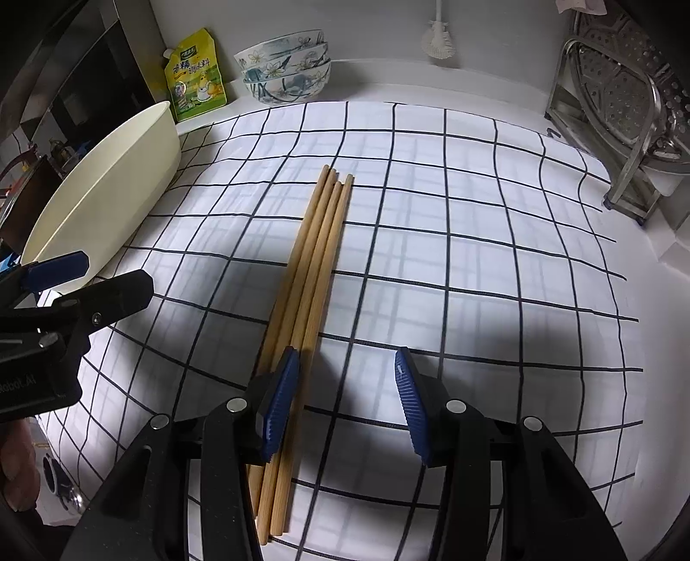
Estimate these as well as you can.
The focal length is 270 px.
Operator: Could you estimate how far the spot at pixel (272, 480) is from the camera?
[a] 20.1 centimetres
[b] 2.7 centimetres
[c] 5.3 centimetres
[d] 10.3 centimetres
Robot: d
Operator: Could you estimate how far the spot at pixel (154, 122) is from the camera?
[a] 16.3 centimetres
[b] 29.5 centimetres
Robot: a
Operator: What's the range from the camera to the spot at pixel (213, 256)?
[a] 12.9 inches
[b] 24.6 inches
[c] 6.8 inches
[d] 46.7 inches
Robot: c
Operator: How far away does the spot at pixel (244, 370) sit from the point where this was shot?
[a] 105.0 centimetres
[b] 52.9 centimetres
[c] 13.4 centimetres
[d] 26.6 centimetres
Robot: c
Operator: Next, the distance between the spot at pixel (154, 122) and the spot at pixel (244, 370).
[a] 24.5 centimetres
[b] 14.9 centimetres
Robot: a
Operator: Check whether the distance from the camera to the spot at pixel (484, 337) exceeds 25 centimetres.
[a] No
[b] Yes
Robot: a
